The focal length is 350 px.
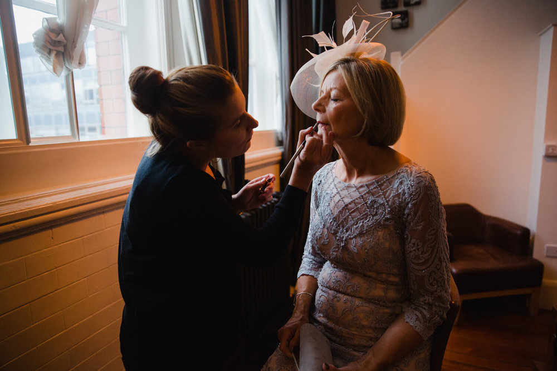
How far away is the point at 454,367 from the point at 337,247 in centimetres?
149

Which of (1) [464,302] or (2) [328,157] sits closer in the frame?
(2) [328,157]

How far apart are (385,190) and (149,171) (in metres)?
0.70

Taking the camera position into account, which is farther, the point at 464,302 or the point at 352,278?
the point at 464,302

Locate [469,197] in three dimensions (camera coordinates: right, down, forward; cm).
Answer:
(167, 11, 301)

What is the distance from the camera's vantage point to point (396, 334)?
1.02m

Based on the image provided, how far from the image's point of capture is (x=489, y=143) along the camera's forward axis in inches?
113

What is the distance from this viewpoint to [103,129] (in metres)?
1.65

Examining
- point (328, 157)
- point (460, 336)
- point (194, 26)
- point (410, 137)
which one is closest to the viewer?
point (328, 157)

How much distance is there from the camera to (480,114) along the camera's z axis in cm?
284

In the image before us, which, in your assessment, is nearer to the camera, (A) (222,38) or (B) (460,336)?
(A) (222,38)

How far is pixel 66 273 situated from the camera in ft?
3.92

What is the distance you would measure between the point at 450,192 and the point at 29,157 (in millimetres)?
3027

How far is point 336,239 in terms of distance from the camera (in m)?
1.17

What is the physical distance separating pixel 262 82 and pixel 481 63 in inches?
70.2

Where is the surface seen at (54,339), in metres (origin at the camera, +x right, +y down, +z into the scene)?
(-0.75, 0.52, 1.16)

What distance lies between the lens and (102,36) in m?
1.64

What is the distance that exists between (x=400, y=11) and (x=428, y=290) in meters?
3.10

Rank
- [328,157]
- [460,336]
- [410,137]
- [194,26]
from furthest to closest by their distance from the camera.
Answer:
1. [410,137]
2. [460,336]
3. [194,26]
4. [328,157]

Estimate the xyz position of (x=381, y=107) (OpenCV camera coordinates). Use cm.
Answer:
(34, -26, 113)

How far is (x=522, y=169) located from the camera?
9.27ft

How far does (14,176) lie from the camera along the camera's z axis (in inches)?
43.2

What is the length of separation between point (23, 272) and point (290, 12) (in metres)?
2.35
